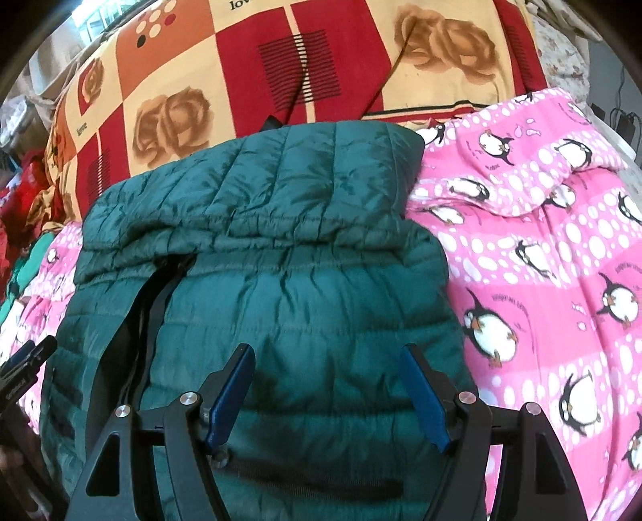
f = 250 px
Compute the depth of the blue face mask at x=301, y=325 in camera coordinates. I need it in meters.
I'd need a view that shows the blue face mask, and this one doesn't.
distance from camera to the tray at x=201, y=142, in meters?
I can't find the tray in this picture.
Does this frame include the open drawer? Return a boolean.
false
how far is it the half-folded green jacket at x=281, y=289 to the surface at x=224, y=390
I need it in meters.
around 0.090 meters
